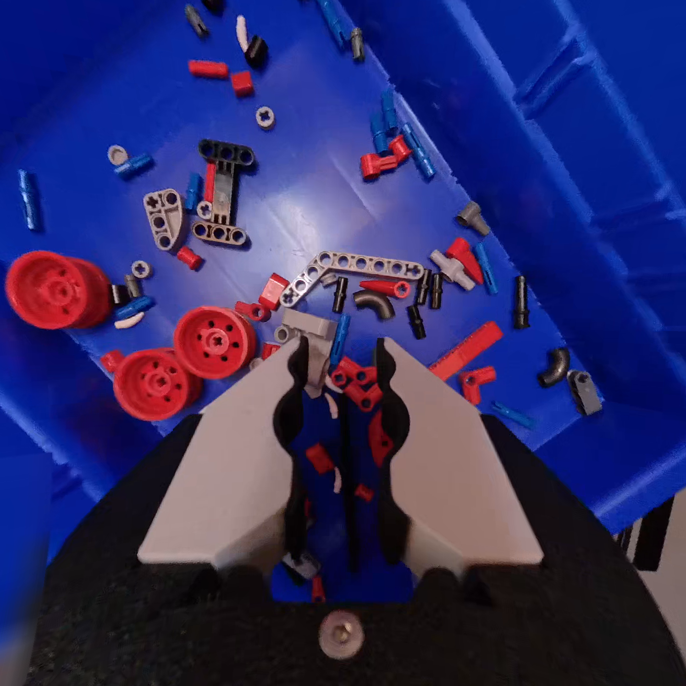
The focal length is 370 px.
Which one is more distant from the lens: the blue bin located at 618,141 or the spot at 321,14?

I think the spot at 321,14.

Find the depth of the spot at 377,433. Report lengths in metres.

Depth: 0.173m.

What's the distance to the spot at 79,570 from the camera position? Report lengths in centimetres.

Roughly 5.7cm from the viewpoint.

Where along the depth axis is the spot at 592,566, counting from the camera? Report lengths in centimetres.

It's about 5.8cm away.

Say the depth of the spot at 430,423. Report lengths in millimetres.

I'd estimate 91mm.

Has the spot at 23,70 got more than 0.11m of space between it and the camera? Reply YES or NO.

YES.

